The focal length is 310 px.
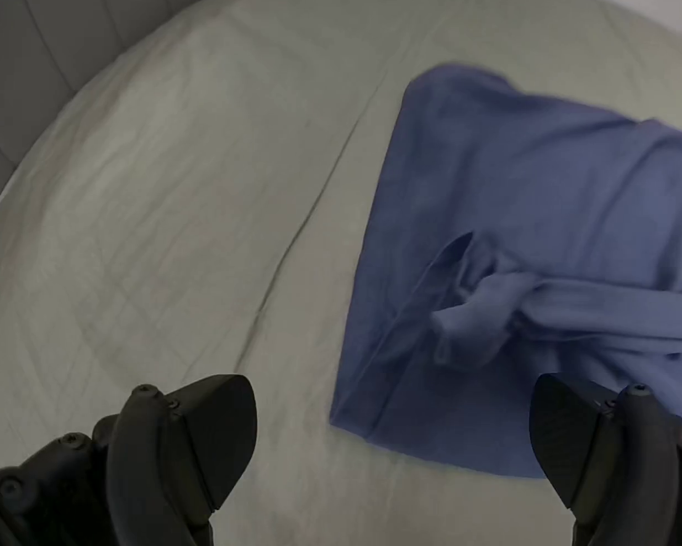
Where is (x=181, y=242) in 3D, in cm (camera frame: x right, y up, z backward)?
(-11.1, 1.8, -20.1)

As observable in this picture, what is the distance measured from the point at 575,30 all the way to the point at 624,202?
0.360m

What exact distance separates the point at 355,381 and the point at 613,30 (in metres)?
0.672

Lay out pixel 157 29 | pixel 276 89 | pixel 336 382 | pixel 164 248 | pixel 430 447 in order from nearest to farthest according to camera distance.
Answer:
1. pixel 430 447
2. pixel 336 382
3. pixel 164 248
4. pixel 276 89
5. pixel 157 29

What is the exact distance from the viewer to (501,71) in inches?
9.29

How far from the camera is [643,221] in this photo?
155 mm

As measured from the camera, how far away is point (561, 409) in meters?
0.072

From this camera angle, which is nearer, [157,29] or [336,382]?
[336,382]

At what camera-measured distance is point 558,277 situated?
0.154 meters

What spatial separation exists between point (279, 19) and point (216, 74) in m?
0.151

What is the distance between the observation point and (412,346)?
15.1 cm

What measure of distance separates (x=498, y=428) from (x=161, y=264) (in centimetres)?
22.4

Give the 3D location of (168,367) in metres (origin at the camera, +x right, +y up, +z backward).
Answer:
(-0.104, -0.058, -0.168)

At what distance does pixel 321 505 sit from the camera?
0.429ft

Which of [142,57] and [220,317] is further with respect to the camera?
[142,57]

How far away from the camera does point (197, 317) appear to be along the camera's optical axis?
0.178 meters

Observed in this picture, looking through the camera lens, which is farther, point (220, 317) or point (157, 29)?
point (157, 29)

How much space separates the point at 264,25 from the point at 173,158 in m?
0.261

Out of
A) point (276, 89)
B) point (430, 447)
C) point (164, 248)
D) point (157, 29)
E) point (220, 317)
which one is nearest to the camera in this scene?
point (430, 447)

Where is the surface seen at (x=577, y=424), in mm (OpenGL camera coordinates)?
(61, -44, -62)

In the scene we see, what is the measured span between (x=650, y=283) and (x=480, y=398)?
5.75 inches

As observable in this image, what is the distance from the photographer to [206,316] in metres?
0.178

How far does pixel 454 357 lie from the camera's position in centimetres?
13.2
